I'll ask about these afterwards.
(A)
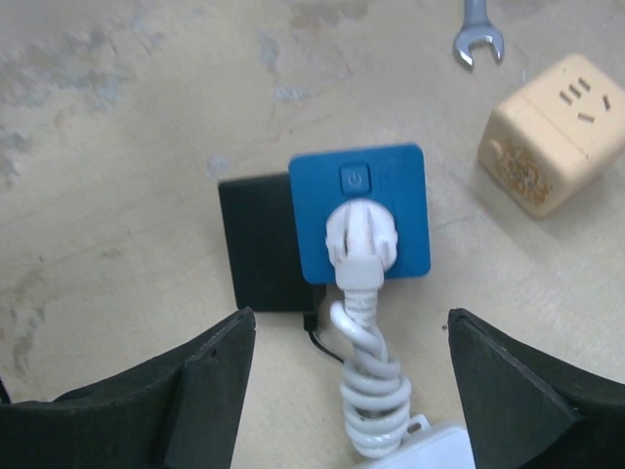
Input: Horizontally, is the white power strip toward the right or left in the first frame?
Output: Right.
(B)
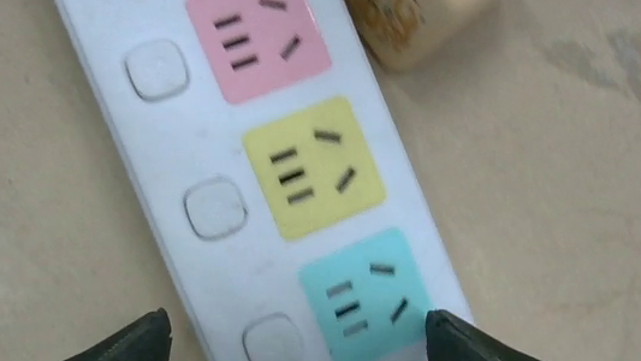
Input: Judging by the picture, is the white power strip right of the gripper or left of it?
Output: Left.
